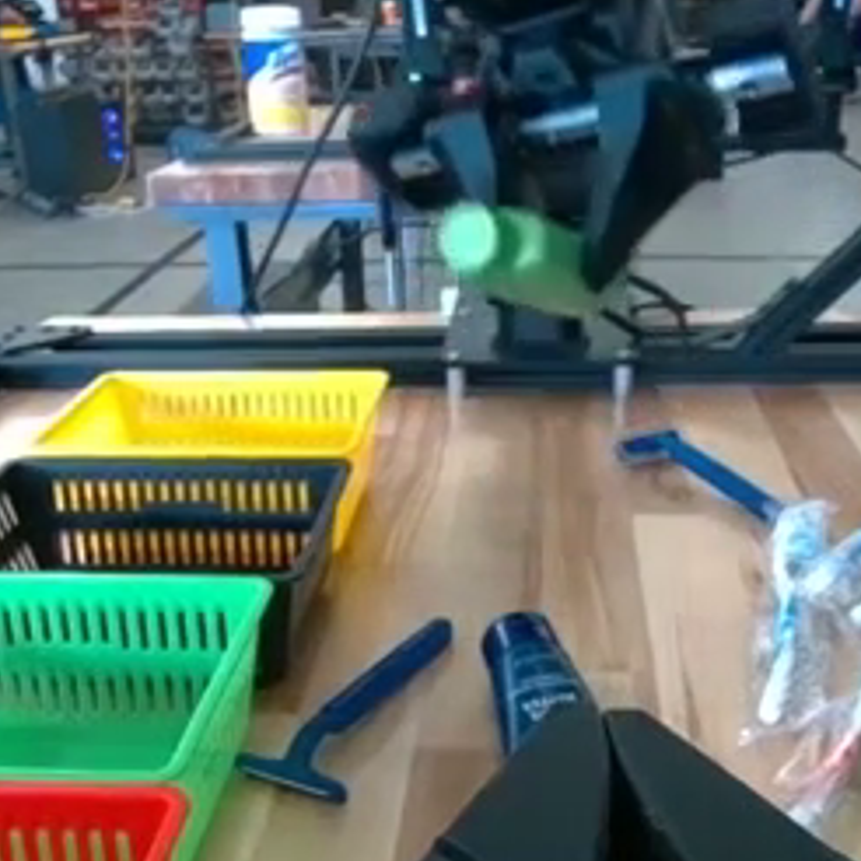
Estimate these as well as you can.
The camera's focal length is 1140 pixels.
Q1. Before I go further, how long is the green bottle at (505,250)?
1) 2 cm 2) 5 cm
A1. 2)

